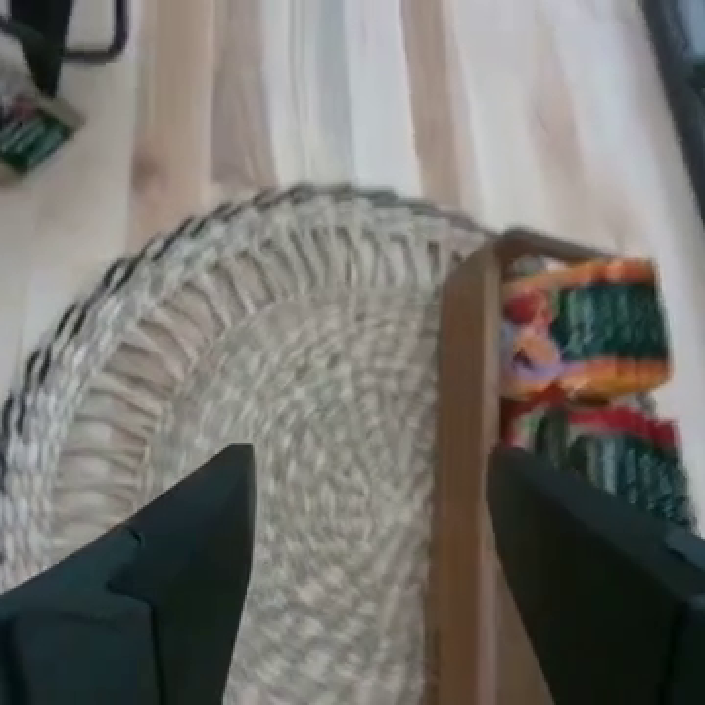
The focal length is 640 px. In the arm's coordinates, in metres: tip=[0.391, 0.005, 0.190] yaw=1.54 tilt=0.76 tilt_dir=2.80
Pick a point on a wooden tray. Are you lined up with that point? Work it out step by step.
Wooden tray: pixel (467, 451)
Going straight down, the gripper lands at: (210, 545)
Error right in the image ≈ 0.113 m
Error up in the image ≈ 0.042 m
Image right, in the arm's axes = (cos(yaw), sin(yaw)) = (cos(1.54), sin(1.54)) = (0.031, 1.000)
Image up, in the arm's axes = (-sin(yaw), cos(yaw)) = (-1.000, 0.031)
Move = error right × image right + error up × image up = 0.113 × (0.031, 1.000) + 0.042 × (-1.000, 0.031) = (-0.038, 0.114) m
Target = tip + move = (0.391, 0.005) + (-0.038, 0.114) = (0.353, 0.119) m
Distance to move = √((-0.038)² + 0.114²) = 0.120 m
Lined up (within 0.02 m)? 0.120 ≥ 0.02, so no
